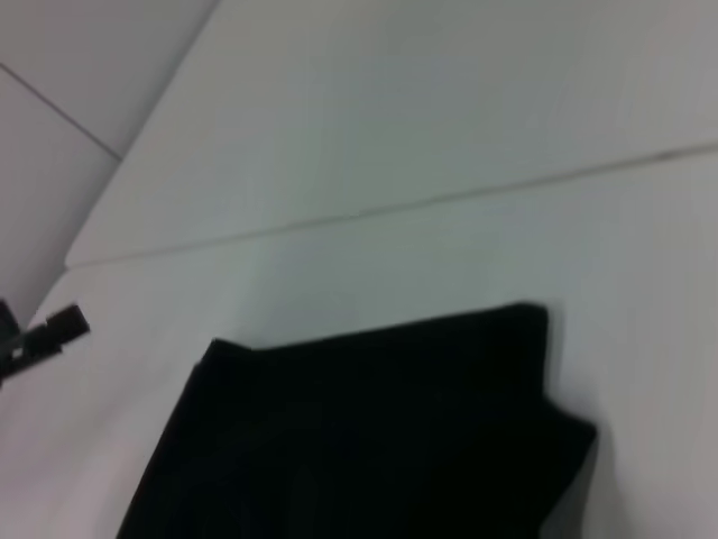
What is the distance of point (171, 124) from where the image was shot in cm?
88.1

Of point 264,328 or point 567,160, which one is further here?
point 264,328

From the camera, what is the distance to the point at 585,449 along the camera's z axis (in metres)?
0.290

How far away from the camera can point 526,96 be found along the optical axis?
45.5cm

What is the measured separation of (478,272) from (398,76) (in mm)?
254

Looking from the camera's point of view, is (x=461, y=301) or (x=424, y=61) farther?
(x=424, y=61)

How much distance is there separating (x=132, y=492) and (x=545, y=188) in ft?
1.124

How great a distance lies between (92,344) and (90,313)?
54mm

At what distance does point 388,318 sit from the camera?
1.352 ft

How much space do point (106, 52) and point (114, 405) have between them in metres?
0.571

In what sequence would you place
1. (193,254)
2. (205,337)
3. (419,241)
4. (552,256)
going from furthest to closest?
(193,254), (205,337), (419,241), (552,256)

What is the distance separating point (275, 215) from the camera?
22.54 inches

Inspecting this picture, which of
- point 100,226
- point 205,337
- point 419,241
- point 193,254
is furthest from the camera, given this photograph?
point 100,226

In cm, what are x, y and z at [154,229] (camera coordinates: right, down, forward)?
(-22.3, -4.4, 72.0)

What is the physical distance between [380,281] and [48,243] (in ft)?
2.001

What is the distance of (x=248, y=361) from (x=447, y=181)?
18.0 centimetres

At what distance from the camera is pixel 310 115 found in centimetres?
64.1

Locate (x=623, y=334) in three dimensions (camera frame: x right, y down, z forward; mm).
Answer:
(117, 28, 310)

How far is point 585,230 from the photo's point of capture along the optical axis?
358 mm

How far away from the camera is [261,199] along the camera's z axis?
0.605 m

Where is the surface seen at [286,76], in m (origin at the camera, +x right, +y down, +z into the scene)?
(-0.085, -0.208, 0.729)

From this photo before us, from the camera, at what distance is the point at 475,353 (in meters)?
0.349

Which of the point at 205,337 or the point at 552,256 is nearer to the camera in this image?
the point at 552,256
